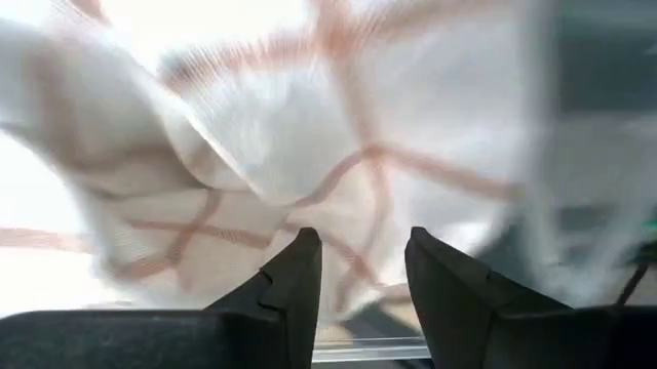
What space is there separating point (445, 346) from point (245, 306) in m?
0.049

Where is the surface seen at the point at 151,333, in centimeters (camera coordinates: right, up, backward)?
(-1.9, -1.6, -3.5)

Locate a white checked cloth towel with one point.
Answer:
(339, 134)

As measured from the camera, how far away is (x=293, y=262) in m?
0.078

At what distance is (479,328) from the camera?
6.2cm

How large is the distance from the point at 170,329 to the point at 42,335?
0.047 ft

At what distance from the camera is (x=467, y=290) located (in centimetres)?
6.6

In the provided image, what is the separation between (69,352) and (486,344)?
6.3 centimetres

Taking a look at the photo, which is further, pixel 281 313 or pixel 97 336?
pixel 281 313

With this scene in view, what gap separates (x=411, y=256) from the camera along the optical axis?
0.100 metres

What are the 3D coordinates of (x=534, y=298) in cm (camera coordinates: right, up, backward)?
(3.8, -2.1, -6.2)

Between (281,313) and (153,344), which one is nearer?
(153,344)

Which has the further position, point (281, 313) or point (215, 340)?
point (281, 313)

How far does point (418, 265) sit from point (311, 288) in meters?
0.031

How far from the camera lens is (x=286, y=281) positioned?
0.069m

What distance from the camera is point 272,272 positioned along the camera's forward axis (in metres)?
0.074

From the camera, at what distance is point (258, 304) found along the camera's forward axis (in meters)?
0.060

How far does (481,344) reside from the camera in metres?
0.061
